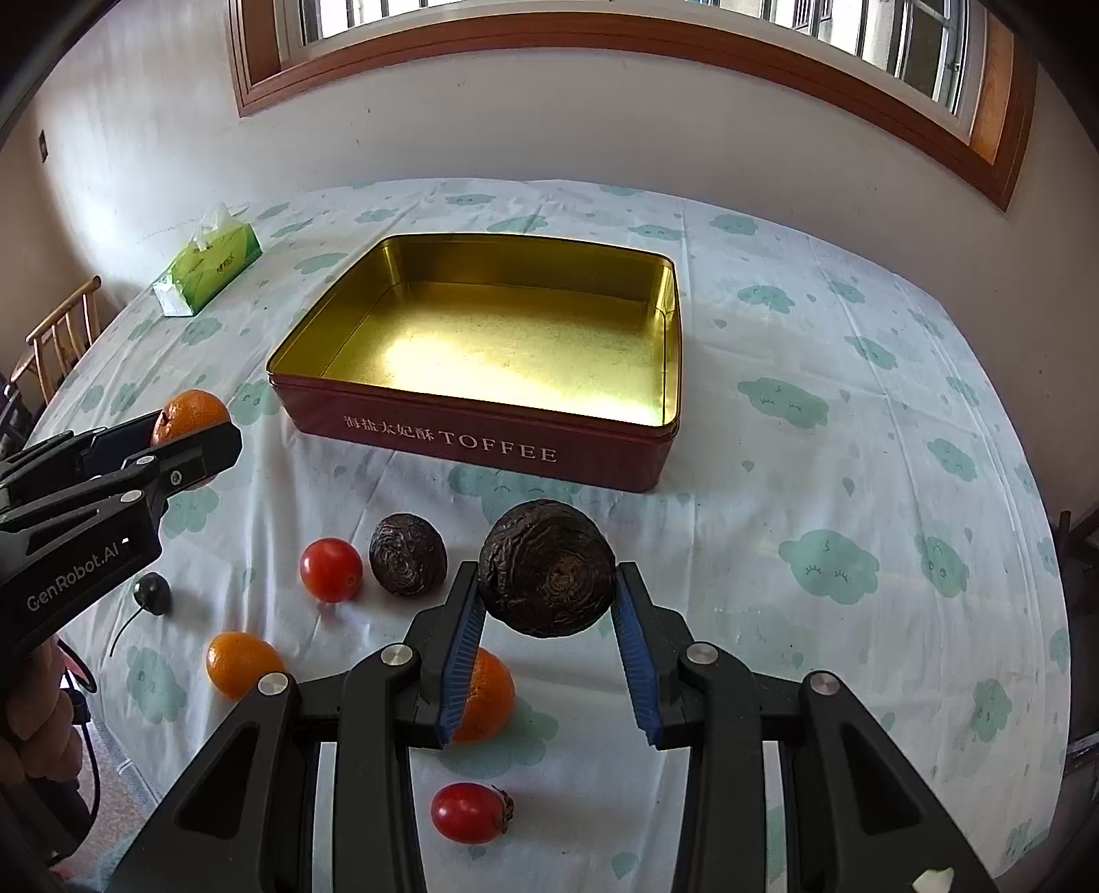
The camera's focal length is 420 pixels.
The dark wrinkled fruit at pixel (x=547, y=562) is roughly 3.7 cm across.
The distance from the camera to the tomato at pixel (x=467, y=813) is 11.4 cm.
